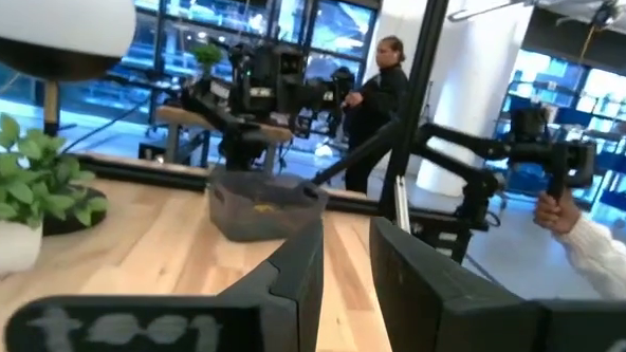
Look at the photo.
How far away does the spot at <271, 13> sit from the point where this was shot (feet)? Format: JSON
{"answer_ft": 12.4}
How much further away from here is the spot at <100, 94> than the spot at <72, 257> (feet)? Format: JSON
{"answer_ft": 11.1}
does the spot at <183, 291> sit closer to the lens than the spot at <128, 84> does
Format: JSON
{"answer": true}
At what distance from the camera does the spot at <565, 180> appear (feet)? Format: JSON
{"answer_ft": 2.1}
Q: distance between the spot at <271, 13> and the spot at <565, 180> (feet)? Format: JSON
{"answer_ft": 12.2}
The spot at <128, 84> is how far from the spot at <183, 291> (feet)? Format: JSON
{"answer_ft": 13.4}
